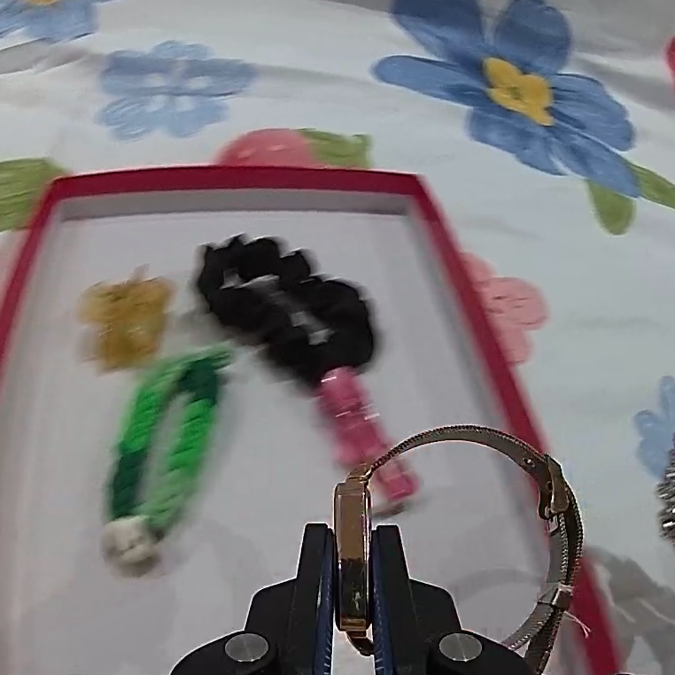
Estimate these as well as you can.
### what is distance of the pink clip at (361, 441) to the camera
21.0 cm

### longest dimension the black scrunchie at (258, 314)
8.9 cm

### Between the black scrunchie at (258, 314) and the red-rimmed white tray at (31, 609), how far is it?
15.0 cm

